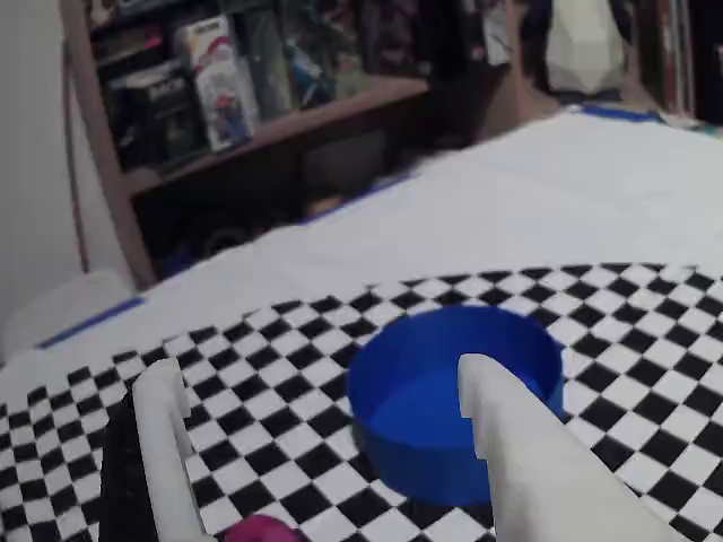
Q: How far does the surface at (442,69) lie from the point of view of this shot?
(a) 1052 mm
(b) 234 mm
(c) 496 mm
A: a
Q: Work out which of the surface at (400,496) and the surface at (602,304) is closer to the camera.
(a) the surface at (602,304)
(b) the surface at (400,496)
A: b
Q: am i right that the surface at (394,163) is further from camera than the surface at (540,387)
(a) Yes
(b) No
A: a
